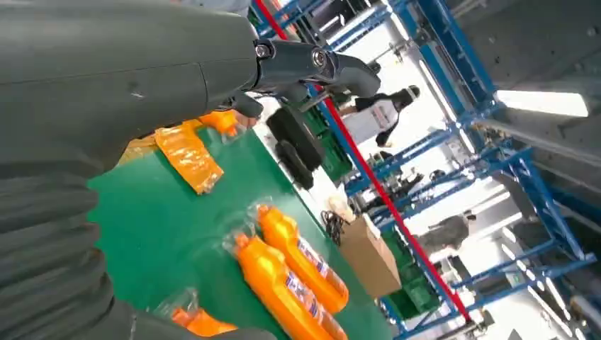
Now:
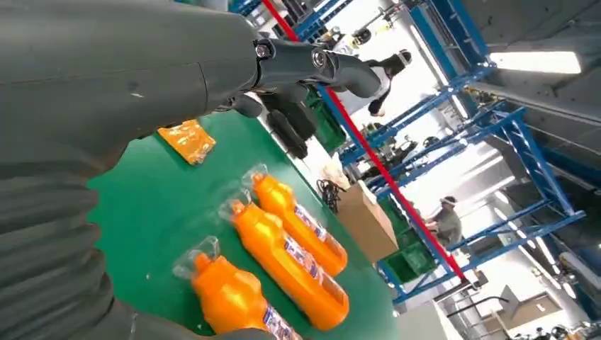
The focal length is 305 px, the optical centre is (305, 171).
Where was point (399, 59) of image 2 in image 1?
[408, 93]
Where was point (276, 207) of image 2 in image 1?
[279, 240]
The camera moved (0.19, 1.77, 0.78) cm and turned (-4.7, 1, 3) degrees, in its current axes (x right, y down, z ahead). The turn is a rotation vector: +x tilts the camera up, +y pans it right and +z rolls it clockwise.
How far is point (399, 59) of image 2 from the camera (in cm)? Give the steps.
In image 1: (408, 93)
Lens distortion: small
Corrected for the turn = (408, 93) rotated by (4.7, -1, -3) degrees = (400, 61)
Shift in y = 61 - 59 = 2 px, too small to triangulate
Depth: about 229.3 cm
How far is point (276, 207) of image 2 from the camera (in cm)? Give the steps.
In image 1: (279, 240)
Lens distortion: small
Corrected for the turn = (279, 240) rotated by (4.7, -1, -3) degrees = (277, 216)
Shift in y = 216 - 207 = 9 px, too small to triangulate
Depth: about 58.0 cm
